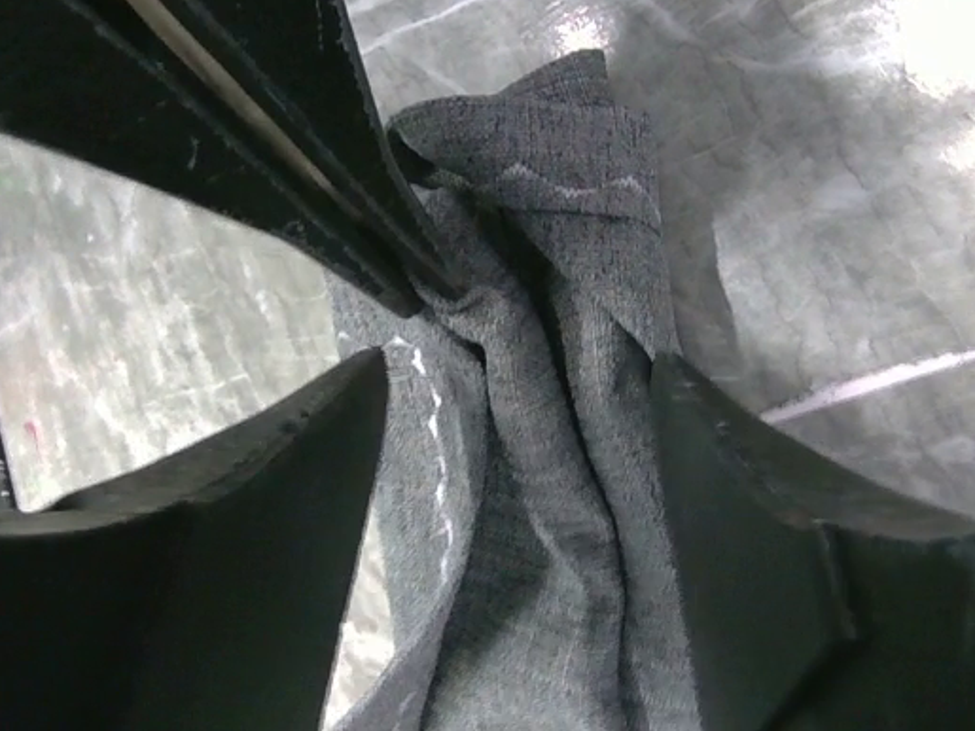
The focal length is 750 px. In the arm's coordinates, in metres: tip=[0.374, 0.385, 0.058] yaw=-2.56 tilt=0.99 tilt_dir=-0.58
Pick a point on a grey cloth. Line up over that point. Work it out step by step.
Grey cloth: at (534, 595)
Where the gripper would land: (526, 368)
Error right in the picture ≈ -0.006 m
Error up in the picture ≈ -0.053 m
Picture right, in the arm's axes = (cos(yaw), sin(yaw)) = (cos(-2.56), sin(-2.56)) = (-0.836, -0.549)
Picture up, in the arm's axes = (-sin(yaw), cos(yaw)) = (0.549, -0.836)
Move = error right × picture right + error up × picture up = -0.006 × (-0.836, -0.549) + (-0.053) × (0.549, -0.836) = (-0.024, 0.048) m
New position = tip + move = (0.374, 0.385) + (-0.024, 0.048) = (0.350, 0.433) m
Distance to move = √((-0.024)² + 0.048²) = 0.054 m
Lined up before moving (within 0.02 m)? 0.054 ≥ 0.02, so no
